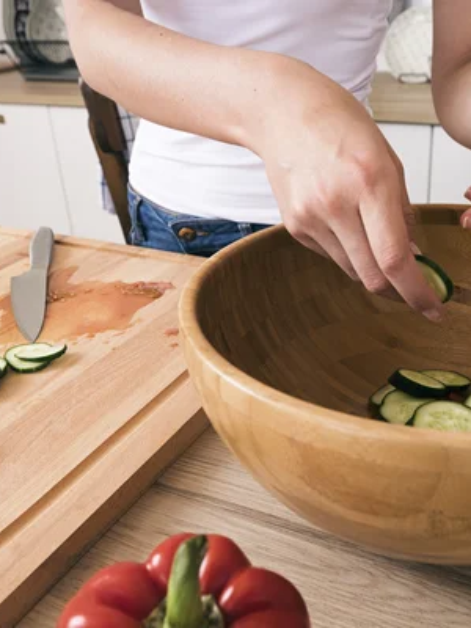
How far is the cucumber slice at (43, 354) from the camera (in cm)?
69.3
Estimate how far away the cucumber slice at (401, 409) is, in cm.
52.3
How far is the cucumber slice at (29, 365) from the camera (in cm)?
67.5
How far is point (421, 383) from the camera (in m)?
0.53
